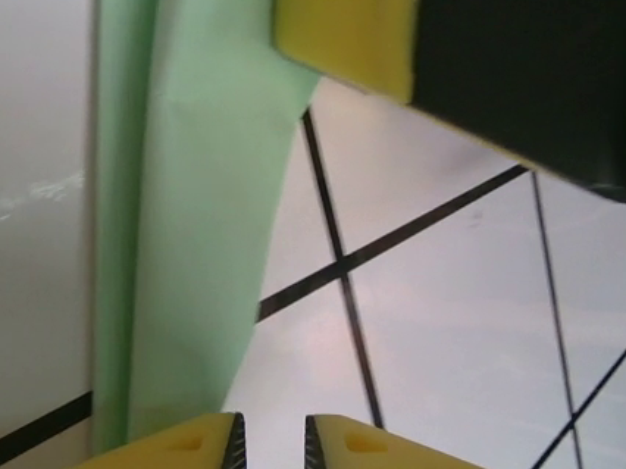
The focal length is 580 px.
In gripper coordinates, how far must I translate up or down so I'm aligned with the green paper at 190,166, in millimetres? 34 mm up
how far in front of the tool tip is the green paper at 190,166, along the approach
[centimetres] 3.3 cm
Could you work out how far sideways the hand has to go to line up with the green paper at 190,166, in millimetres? 16 mm left
